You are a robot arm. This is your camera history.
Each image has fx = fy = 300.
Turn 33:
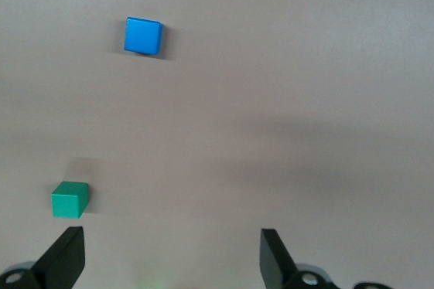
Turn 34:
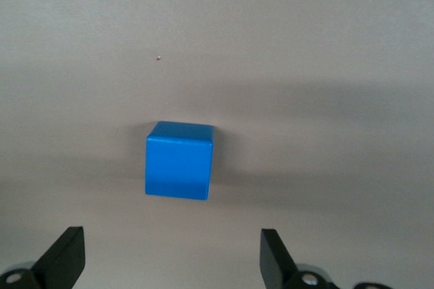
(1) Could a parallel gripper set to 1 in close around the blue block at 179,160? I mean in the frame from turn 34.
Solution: no
